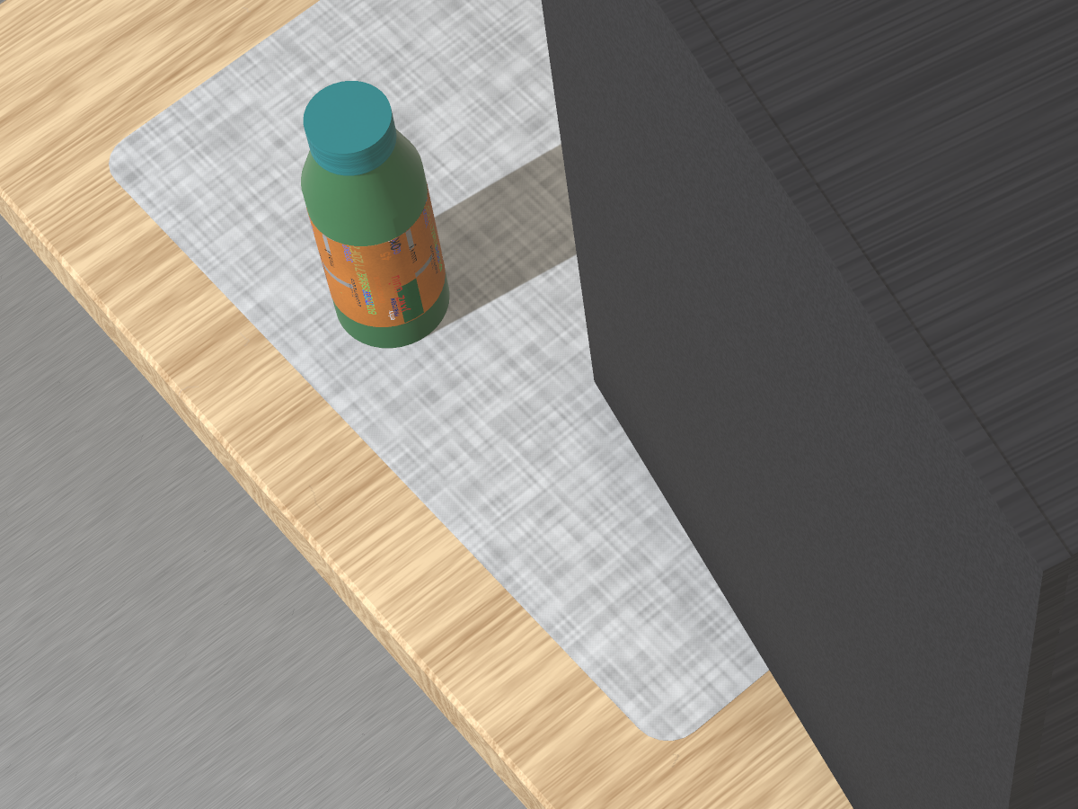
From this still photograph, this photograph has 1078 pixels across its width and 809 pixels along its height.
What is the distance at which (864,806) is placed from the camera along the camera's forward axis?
0.93 meters

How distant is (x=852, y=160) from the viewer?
0.70 meters

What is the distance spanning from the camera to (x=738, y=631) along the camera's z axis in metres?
0.98

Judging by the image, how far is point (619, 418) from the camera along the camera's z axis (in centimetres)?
102.2

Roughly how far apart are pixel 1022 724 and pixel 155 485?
1433 mm

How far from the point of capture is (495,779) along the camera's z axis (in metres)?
1.95

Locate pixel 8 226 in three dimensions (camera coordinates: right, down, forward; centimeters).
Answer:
(-41.0, -13.7, 221.2)

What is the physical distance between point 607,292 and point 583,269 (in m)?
0.02

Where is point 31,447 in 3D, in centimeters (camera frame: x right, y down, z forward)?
(-37.4, 3.1, 211.2)

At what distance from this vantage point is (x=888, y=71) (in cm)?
70.8

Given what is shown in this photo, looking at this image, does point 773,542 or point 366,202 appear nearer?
point 773,542

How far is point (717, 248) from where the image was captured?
780 mm

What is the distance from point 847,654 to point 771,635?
9.3 centimetres

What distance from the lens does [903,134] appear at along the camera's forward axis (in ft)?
2.29

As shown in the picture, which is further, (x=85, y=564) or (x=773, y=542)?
(x=85, y=564)

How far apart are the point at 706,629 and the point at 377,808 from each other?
1.00m

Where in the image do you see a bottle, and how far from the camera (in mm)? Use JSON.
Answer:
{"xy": [372, 217], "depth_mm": 979}
